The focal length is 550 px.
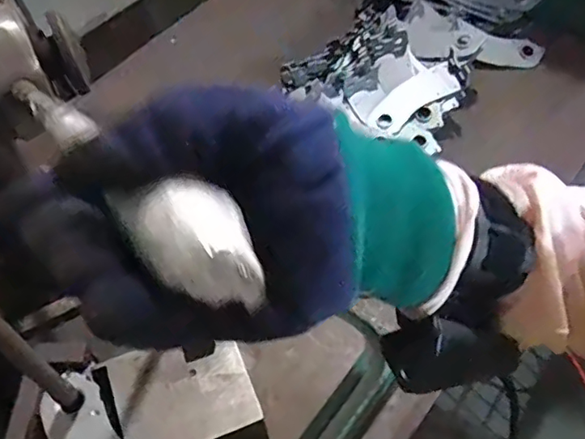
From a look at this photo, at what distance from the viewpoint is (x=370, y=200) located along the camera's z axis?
217mm

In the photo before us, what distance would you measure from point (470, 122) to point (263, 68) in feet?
1.306

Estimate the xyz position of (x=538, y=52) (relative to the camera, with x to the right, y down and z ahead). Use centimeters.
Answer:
(43.8, -29.3, 101.6)

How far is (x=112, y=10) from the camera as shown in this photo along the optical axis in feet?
4.804

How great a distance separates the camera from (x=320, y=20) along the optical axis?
42.48 inches

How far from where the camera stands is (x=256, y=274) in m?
0.187

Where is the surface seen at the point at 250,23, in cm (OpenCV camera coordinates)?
(-7.6, -35.3, 105.9)

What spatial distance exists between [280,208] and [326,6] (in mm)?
975

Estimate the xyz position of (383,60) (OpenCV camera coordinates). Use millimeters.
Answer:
(148, -255, 934)

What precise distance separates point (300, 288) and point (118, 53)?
1.463 meters

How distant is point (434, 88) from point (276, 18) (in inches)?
13.31

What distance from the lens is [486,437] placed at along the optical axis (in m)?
1.303

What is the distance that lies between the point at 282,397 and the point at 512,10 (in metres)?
0.832

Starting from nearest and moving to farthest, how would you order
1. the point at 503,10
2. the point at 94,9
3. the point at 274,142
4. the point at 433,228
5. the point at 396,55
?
the point at 274,142 → the point at 433,228 → the point at 396,55 → the point at 503,10 → the point at 94,9

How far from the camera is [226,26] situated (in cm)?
106.2

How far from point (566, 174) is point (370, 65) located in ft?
1.379

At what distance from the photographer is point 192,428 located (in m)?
0.504

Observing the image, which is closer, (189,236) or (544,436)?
(189,236)

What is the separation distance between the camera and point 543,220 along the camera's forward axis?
250mm

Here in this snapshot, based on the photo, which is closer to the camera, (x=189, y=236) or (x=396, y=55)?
(x=189, y=236)

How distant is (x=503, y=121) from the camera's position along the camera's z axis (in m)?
0.966

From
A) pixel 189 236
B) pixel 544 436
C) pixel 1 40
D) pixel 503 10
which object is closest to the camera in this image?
pixel 189 236

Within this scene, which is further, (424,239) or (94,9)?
(94,9)
